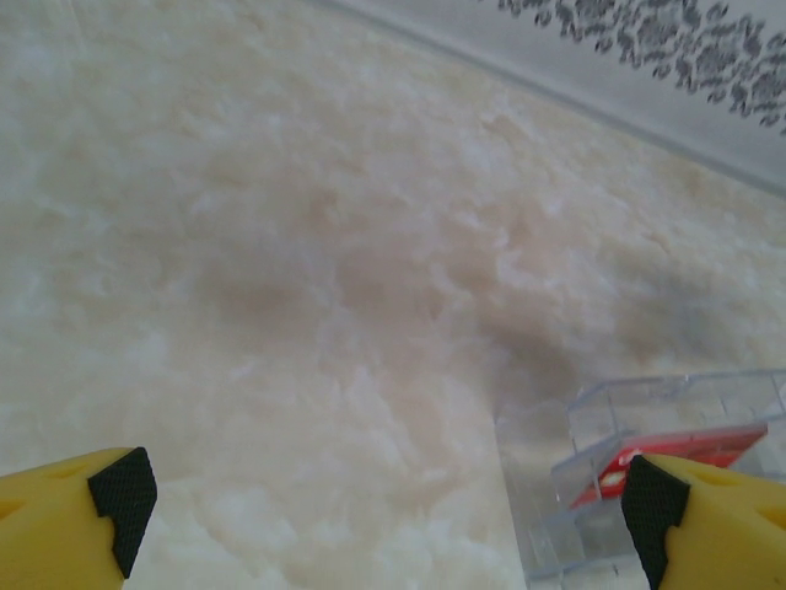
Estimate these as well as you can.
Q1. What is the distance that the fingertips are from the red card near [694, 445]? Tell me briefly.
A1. 18.0 cm from the fingertips.

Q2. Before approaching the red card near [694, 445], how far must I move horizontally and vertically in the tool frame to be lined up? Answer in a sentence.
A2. The gripper should go 13.4 cm right and 7.8 cm down.

